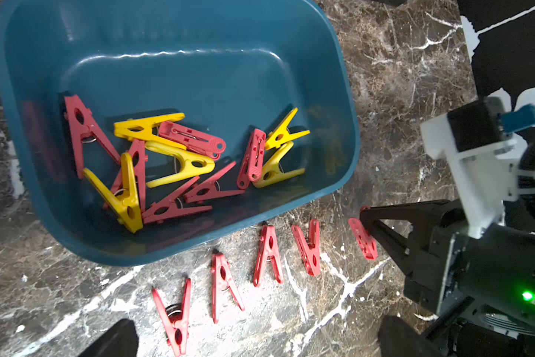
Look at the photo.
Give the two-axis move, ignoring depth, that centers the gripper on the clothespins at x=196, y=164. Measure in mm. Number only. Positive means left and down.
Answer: (52, -3)
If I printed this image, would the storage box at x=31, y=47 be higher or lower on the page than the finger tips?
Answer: higher
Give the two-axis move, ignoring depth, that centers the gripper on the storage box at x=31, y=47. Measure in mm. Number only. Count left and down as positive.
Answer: (134, -90)
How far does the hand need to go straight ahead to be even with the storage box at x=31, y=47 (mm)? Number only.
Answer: 107
